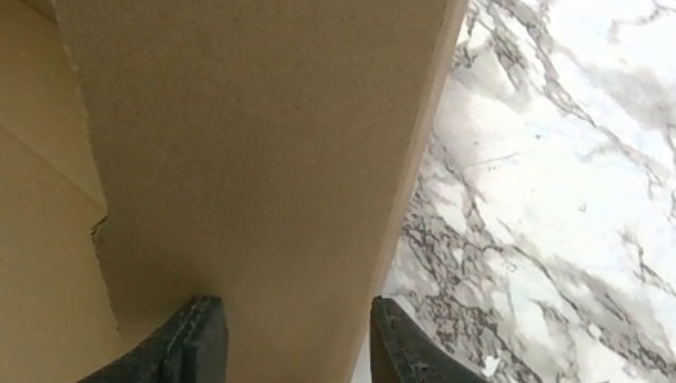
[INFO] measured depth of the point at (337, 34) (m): 0.111
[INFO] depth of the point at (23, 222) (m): 0.259
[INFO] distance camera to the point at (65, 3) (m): 0.094
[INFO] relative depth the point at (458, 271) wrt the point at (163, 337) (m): 0.159
